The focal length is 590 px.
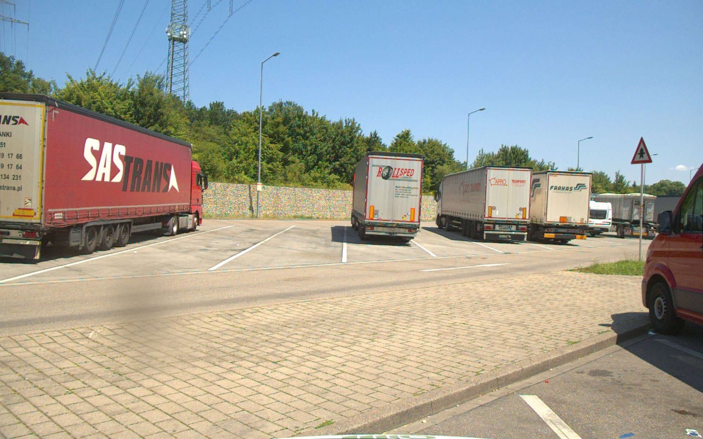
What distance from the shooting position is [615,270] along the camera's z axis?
49.1 ft

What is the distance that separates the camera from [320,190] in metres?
54.0

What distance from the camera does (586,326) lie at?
8007 mm

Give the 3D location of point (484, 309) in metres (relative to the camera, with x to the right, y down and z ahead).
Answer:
(1.95, 1.37, 9.05)

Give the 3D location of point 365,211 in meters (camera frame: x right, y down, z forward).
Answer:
(0.39, -0.19, 26.64)

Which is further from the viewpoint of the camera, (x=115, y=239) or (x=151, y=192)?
(x=151, y=192)

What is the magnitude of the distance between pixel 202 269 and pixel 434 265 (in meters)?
6.85

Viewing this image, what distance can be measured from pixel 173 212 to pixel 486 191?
53.8ft

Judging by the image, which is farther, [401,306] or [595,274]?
[595,274]

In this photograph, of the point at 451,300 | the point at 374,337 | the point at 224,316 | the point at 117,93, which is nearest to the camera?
the point at 374,337

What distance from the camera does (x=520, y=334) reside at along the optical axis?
7.21 meters

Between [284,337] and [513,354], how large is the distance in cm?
250

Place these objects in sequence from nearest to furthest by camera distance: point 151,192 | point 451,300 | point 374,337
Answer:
1. point 374,337
2. point 451,300
3. point 151,192

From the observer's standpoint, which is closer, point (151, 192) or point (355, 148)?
point (151, 192)

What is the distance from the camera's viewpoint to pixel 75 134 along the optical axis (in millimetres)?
16097

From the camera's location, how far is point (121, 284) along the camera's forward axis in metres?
12.3

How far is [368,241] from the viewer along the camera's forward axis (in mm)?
28370

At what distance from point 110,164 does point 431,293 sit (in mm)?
12469

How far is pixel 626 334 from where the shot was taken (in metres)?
7.59

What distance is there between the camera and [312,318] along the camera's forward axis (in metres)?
7.83

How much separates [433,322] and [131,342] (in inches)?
148

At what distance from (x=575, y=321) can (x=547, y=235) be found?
26236 millimetres

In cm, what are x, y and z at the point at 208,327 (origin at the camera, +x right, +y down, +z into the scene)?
(-178, 127, 710)
